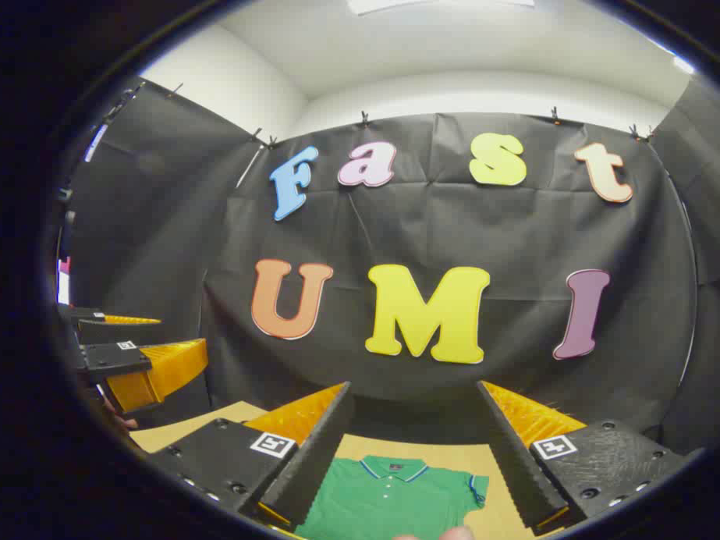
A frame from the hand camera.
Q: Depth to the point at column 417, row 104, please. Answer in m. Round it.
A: Depth: 1.51 metres.
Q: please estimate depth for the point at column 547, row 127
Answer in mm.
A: About 626 millimetres.
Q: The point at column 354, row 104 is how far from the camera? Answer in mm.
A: I'd estimate 1776 millimetres.
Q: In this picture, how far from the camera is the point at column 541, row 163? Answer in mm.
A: 615 millimetres or so.
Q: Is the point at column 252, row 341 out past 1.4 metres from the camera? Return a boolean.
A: false
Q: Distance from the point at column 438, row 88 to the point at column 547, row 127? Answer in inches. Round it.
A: About 54 inches, straight-line.
